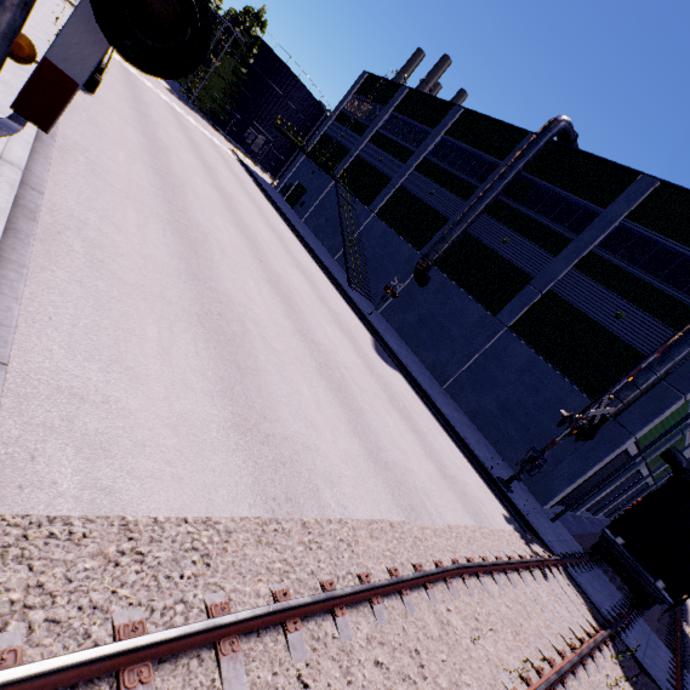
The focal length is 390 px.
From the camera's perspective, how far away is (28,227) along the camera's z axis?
655 cm

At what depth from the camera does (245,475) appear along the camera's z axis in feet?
18.4

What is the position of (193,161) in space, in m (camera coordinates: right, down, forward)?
(-8.30, -10.06, 22.34)

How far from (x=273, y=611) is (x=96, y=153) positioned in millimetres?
13248

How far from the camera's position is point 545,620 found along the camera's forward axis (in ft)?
27.9

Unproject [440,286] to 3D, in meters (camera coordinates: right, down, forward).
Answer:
(6.33, -3.74, 25.28)

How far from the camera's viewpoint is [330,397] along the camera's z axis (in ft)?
33.2

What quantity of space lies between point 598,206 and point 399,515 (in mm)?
20853

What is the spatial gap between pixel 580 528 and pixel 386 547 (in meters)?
19.9

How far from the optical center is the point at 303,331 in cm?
1283

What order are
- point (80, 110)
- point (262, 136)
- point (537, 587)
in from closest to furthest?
1. point (537, 587)
2. point (80, 110)
3. point (262, 136)

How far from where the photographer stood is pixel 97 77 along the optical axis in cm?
1700

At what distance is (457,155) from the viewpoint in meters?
28.7

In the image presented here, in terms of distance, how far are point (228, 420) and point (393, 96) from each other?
3897 centimetres

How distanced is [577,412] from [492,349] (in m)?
5.46

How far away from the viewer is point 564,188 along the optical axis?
872 inches

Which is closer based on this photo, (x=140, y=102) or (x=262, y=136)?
(x=140, y=102)

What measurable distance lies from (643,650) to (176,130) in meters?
35.0

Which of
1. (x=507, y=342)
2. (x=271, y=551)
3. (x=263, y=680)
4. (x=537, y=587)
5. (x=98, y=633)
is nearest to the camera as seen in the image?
(x=98, y=633)

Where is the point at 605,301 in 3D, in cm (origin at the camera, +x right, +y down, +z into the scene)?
(1282, -210, 1857)

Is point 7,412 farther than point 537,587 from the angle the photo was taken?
No

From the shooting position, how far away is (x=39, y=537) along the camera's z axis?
3194 mm

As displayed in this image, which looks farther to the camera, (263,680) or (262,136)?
(262,136)
